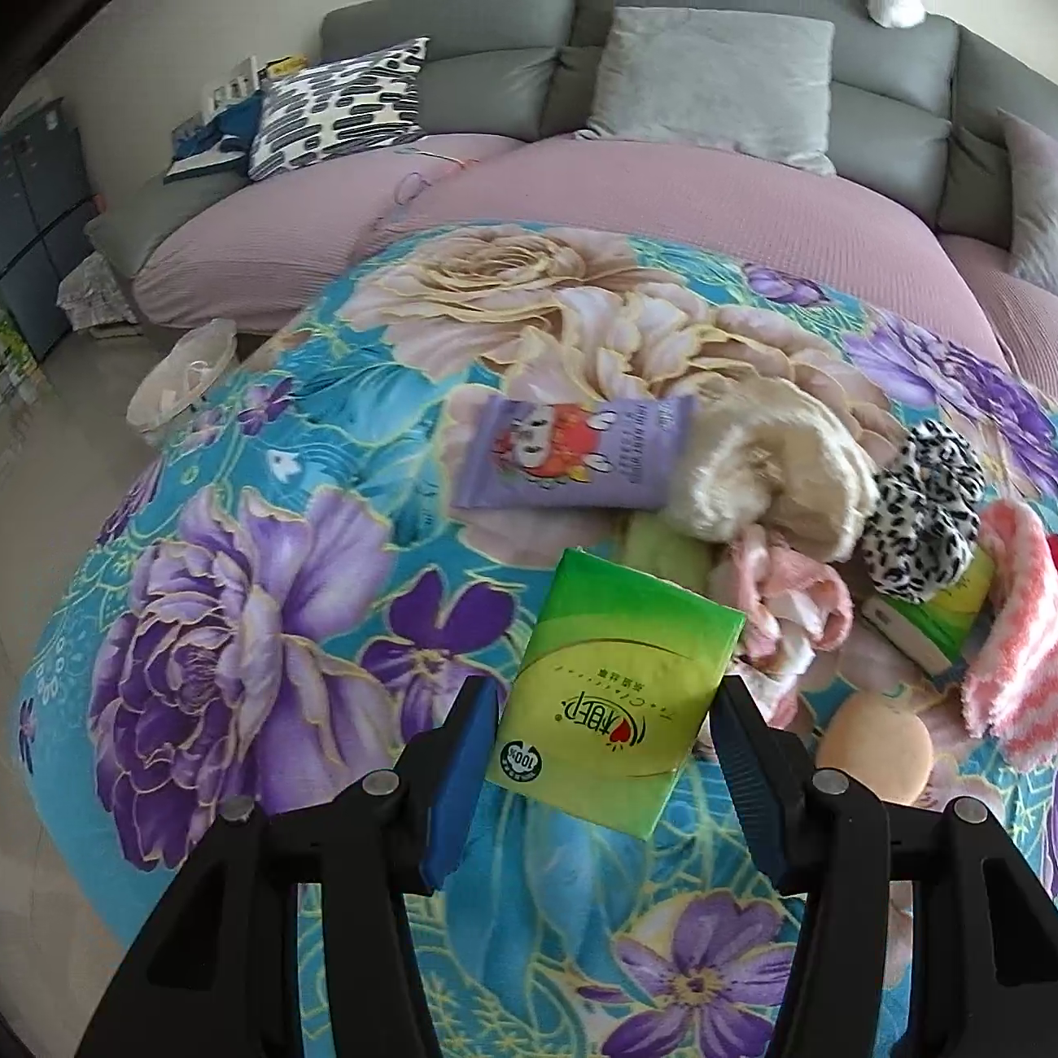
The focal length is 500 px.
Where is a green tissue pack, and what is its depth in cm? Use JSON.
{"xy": [618, 684], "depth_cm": 11.4}
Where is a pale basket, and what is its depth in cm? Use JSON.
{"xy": [187, 383], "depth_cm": 59.9}
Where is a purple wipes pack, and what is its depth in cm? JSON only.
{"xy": [570, 448], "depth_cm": 20.7}
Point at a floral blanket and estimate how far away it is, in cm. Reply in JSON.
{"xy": [277, 619], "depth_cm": 18.7}
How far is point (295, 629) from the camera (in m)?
0.186
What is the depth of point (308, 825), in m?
0.066
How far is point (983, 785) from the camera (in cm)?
15.5
